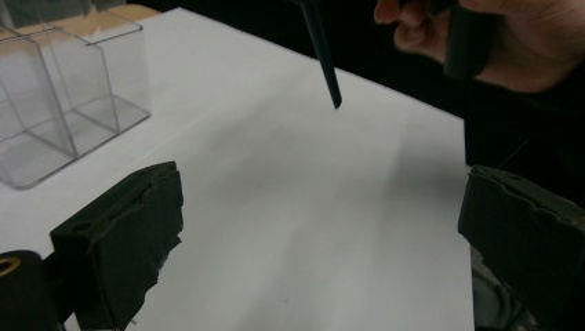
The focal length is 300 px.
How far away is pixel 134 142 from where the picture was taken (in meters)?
0.269

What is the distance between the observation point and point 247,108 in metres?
0.344

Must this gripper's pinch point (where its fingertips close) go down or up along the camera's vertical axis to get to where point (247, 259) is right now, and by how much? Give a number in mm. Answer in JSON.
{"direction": "down", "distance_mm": 59}

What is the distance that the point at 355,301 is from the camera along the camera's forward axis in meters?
0.205

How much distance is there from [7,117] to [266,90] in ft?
0.831

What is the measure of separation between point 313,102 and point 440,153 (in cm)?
16.8

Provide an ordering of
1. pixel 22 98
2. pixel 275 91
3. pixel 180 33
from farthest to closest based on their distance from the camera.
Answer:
pixel 180 33
pixel 275 91
pixel 22 98

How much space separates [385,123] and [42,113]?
343mm

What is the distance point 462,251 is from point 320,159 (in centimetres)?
15.2

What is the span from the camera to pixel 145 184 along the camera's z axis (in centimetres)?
7.5

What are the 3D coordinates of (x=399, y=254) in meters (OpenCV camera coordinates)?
(0.086, 0.072, 0.242)

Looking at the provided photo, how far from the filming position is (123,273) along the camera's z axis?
0.063m

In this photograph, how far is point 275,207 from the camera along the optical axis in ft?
0.817

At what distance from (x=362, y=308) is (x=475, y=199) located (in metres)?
0.147

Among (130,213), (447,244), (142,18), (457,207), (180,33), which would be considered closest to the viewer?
(130,213)

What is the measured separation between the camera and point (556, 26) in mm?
162

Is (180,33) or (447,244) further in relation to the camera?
(180,33)

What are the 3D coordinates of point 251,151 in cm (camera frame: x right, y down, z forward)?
(-4.0, -1.4, 29.4)

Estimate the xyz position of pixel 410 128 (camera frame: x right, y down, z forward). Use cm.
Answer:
(15.4, -4.8, 39.0)

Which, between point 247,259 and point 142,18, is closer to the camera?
point 247,259

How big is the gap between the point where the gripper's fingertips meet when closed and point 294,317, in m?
0.116

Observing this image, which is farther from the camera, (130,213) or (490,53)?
(490,53)

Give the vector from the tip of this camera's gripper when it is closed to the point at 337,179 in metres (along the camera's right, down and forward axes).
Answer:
(0.033, 0.006, 0.176)

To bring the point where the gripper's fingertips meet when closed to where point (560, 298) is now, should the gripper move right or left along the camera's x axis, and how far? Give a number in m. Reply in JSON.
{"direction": "right", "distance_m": 0.046}

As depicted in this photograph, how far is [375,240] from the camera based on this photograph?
246 mm

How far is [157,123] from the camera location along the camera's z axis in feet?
0.963

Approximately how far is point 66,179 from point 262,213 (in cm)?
15.1
